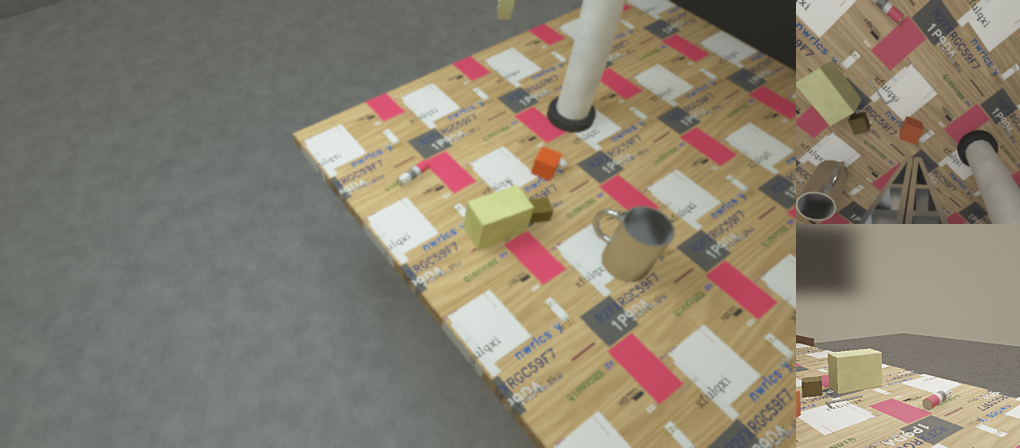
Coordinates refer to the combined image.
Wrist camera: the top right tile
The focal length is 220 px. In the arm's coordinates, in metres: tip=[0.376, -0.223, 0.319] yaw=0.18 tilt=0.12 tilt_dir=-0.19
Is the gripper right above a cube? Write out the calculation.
Cube: pixel (911, 130)
Going straight down, the gripper lands at: (908, 70)
Error right in the image: about 0.003 m
Error up in the image: about -0.110 m
Image right, in the arm's axes = (cos(yaw), sin(yaw)) = (cos(0.18), sin(0.18)) = (0.984, 0.179)
Image up, in the arm's axes = (-sin(yaw), cos(yaw)) = (-0.179, 0.984)
Move = error right * image right + error up * image up = 0.003 * (0.984, 0.179) + (-0.110) * (-0.179, 0.984) = (0.023, -0.108) m
Goal = tip + move = (0.376, -0.223) + (0.023, -0.108) = (0.399, -0.331) m
Length of the move = sqrt(0.023^2 + (-0.108)^2) = 0.110 m
Lined up (within 0.02 m)? 0.110 >= 0.02, so no
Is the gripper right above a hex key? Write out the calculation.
Hex key: pixel (879, 94)
Going straight down, the gripper lands at: (908, 70)
Error right in the image: about -0.059 m
Error up in the image: about -0.046 m
Image right, in the arm's axes = (cos(yaw), sin(yaw)) = (cos(0.18), sin(0.18)) = (0.984, 0.179)
Image up, in the arm's axes = (-sin(yaw), cos(yaw)) = (-0.179, 0.984)
Move = error right * image right + error up * image up = -0.059 * (0.984, 0.179) + (-0.046) * (-0.179, 0.984) = (-0.050, -0.056) m
Goal = tip + move = (0.376, -0.223) + (-0.050, -0.056) = (0.326, -0.279) m
Length of the move = sqrt((-0.050)^2 + (-0.056)^2) = 0.075 m
Lined up (within 0.02 m)? 0.075 >= 0.02, so no
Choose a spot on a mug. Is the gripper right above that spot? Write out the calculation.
Mug: pixel (823, 186)
Going straight down, the gripper lands at: (908, 70)
Error right in the image: about -0.165 m
Error up in the image: about -0.203 m
Image right, in the arm's axes = (cos(yaw), sin(yaw)) = (cos(0.18), sin(0.18)) = (0.984, 0.179)
Image up, in the arm's axes = (-sin(yaw), cos(yaw)) = (-0.179, 0.984)
Move = error right * image right + error up * image up = -0.165 * (0.984, 0.179) + (-0.203) * (-0.179, 0.984) = (-0.126, -0.229) m
Goal = tip + move = (0.376, -0.223) + (-0.126, -0.229) = (0.250, -0.452) m
Length of the move = sqrt((-0.126)^2 + (-0.229)^2) = 0.261 m
Lined up (within 0.02 m)? 0.261 >= 0.02, so no
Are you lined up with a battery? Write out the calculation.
Battery: pixel (889, 9)
Going straight down, the gripper lands at: (908, 70)
Error right in the image: about -0.029 m
Error up in the image: about 0.105 m
Image right, in the arm's axes = (cos(yaw), sin(yaw)) = (cos(0.18), sin(0.18)) = (0.984, 0.179)
Image up, in the arm's axes = (-sin(yaw), cos(yaw)) = (-0.179, 0.984)
Move = error right * image right + error up * image up = -0.029 * (0.984, 0.179) + 0.105 * (-0.179, 0.984) = (-0.047, 0.098) m
Goal = tip + move = (0.376, -0.223) + (-0.047, 0.098) = (0.329, -0.125) m
Length of the move = sqrt((-0.047)^2 + 0.098^2) = 0.109 m
Lined up (within 0.02 m)? 0.109 >= 0.02, so no
